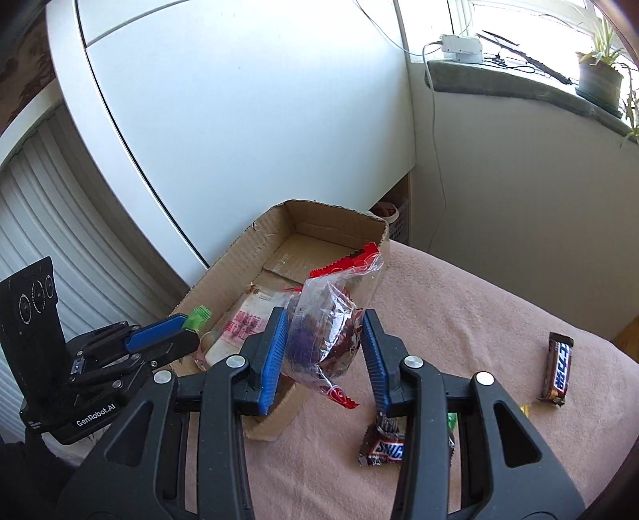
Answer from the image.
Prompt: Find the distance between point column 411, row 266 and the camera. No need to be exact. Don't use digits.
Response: twenty-nine centimetres

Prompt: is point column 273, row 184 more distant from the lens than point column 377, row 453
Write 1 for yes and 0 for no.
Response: 1

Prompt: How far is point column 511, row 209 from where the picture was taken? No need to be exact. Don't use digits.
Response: fifty centimetres

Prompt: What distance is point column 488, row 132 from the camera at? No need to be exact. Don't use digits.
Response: forty-three centimetres

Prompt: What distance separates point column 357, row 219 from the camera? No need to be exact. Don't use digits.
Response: twenty-nine centimetres

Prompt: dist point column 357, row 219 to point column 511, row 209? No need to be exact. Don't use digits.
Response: fifty-one centimetres

